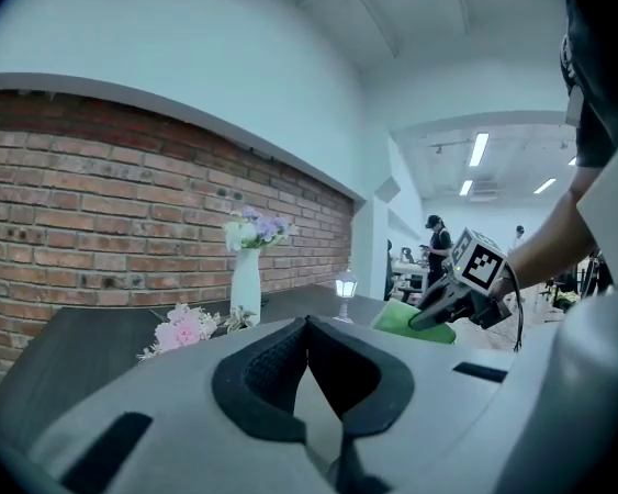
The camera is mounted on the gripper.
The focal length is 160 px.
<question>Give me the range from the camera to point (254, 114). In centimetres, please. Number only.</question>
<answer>52.0</answer>
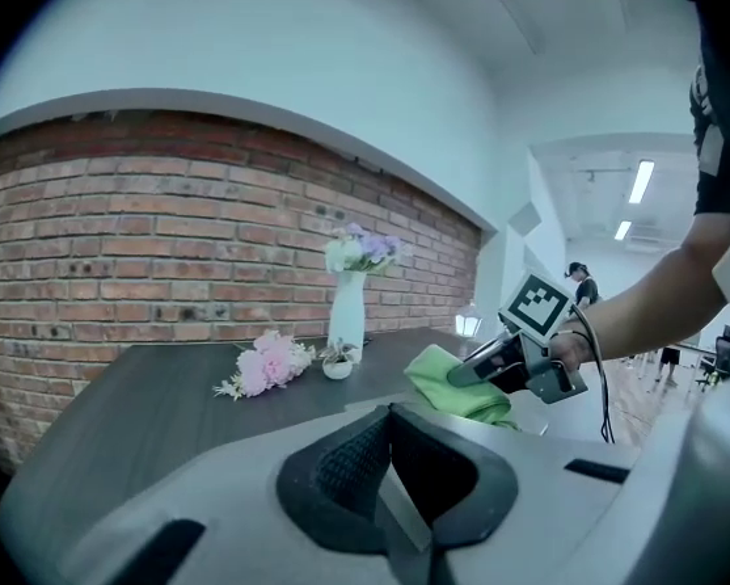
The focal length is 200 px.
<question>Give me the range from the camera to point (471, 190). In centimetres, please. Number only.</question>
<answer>92.1</answer>
